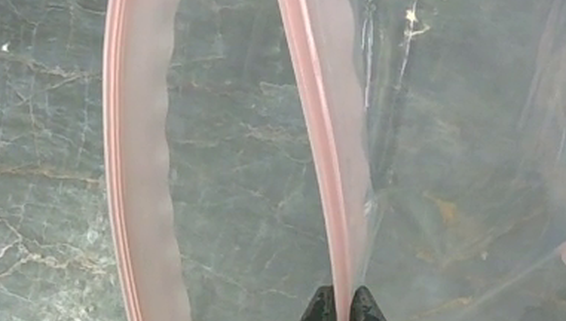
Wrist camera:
Operator: What's the camera depth reading for the spot at pixel (122, 311) (cm)?
Robot: around 29.0 cm
Operator: What's the camera's distance to the spot at pixel (510, 228) (cm)?
Robot: around 30.0 cm
Operator: Any idea how far the spot at pixel (453, 311) is from the spot at pixel (39, 186) (cm)?
Robot: around 19.8 cm
Operator: Depth of the spot at pixel (39, 186) from the viewer (cm)?
Robot: around 30.1 cm
Operator: If I'm looking through this camera, how far away is the spot at pixel (85, 79) (cm)?
Robot: around 31.1 cm
Operator: Work out how far the spot at pixel (231, 320) is from the camera's viewpoint. In cm, please.
Robot: around 28.7 cm
Operator: Say the depth of the spot at pixel (453, 311). In cm, please.
Robot: around 29.1 cm
